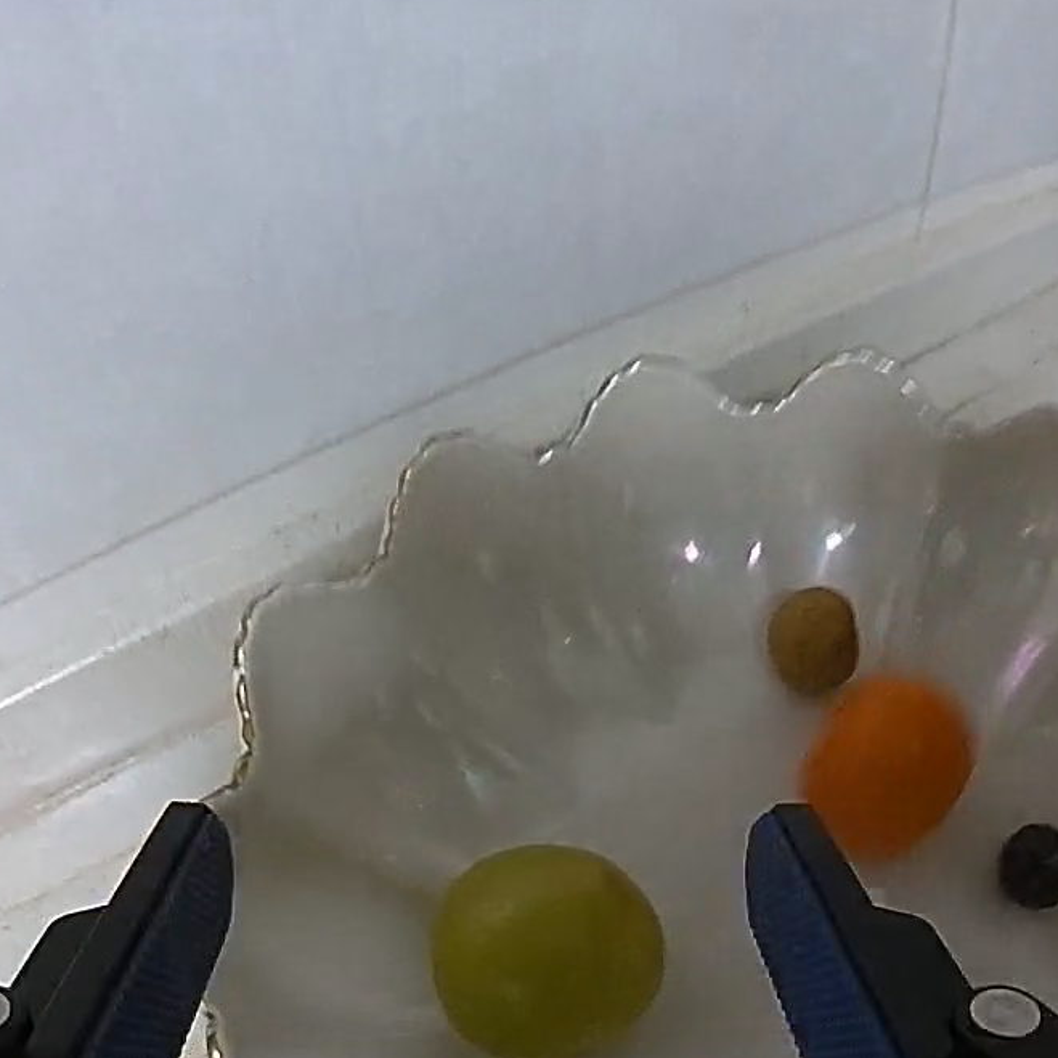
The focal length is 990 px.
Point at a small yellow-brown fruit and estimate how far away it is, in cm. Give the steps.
Location: (816, 623)
Endpoints: (806, 588), (820, 697)
Apparent span = √((820 − 806)² + (697 − 588)²) = 110 px
Physical span ≈ 3.0 cm
Distance = focal length × physical span / apparent span = 990 × 3.0 / 110 = 27.0 cm
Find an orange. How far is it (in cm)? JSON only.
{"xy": [887, 768], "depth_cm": 21.1}
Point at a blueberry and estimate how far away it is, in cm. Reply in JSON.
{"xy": [1039, 862], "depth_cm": 20.9}
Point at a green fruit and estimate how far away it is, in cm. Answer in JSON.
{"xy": [548, 949], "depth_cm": 18.2}
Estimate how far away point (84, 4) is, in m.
0.157
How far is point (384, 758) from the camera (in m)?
0.228
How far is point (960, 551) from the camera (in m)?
0.255
